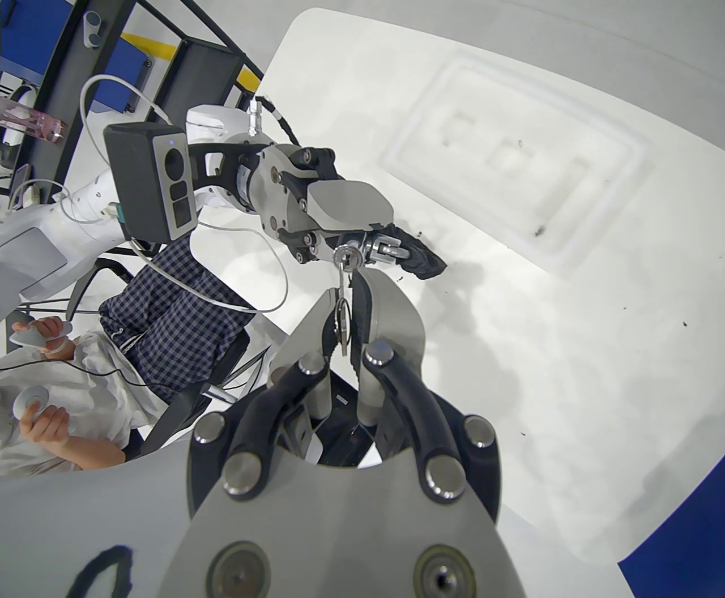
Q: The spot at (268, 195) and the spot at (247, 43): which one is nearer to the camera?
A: spot at (268, 195)
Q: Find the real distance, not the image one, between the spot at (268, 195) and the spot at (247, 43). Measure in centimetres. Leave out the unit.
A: 163.9
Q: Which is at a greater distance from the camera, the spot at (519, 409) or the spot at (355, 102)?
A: spot at (355, 102)
